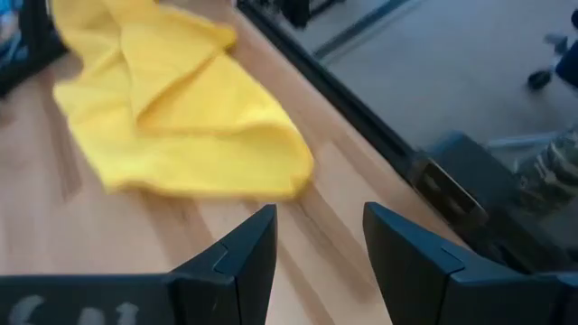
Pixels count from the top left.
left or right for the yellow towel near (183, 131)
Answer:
Easy: left.
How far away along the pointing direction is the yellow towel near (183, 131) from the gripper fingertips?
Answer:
174 millimetres.
